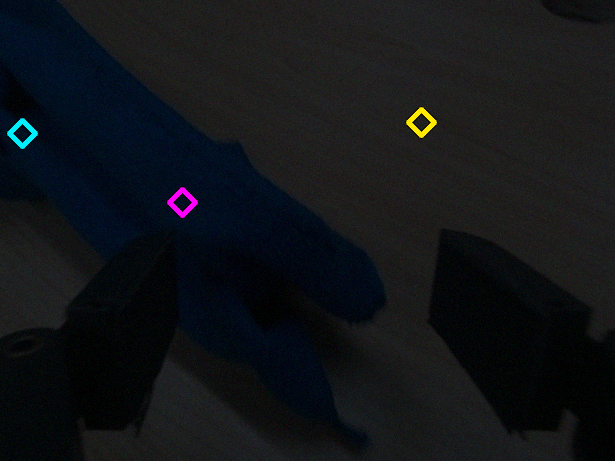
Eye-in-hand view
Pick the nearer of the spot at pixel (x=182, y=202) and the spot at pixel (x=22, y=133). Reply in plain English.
The nearer to the camera, of the spot at pixel (x=182, y=202) and the spot at pixel (x=22, y=133), is the spot at pixel (x=182, y=202).
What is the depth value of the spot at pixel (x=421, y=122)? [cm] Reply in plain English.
The distance from the camera to the spot at pixel (x=421, y=122) comes out to 20.6 cm.
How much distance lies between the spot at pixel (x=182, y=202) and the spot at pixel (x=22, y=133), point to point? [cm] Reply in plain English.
Measured in 3D, the distance from the spot at pixel (x=182, y=202) to the spot at pixel (x=22, y=133) is 7.9 cm.
